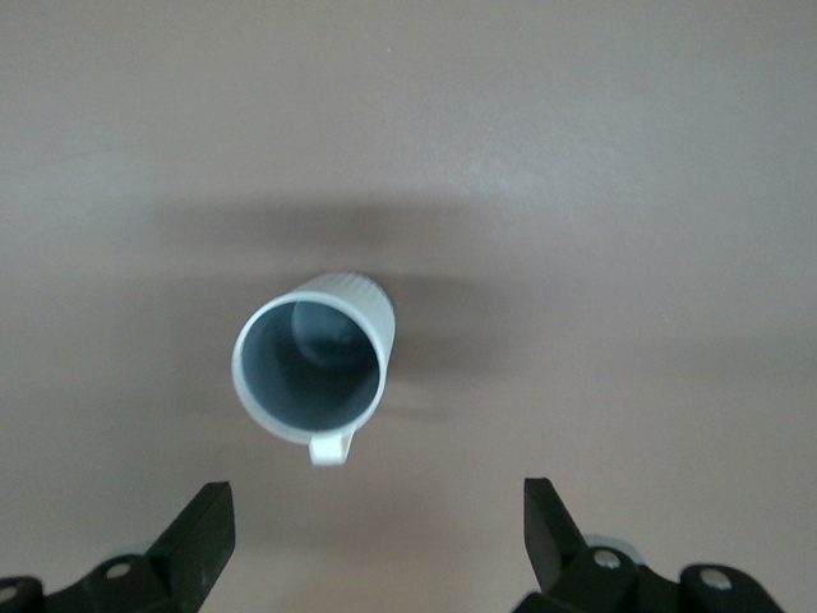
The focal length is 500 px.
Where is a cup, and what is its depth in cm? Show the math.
Position in the image: (312, 369)
Opposite edges: (270, 432), (366, 276)
Size in the image = sqrt((366 - 270)^2 + (432 - 276)^2) = 183 px
True size: about 12.1 cm
Distance from the camera = focal length * true size / size in the image = 500 * 12.1 / 183 = 33.1 cm
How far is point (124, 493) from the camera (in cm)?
40.7
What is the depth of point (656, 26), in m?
0.304
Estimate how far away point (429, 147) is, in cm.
33.0
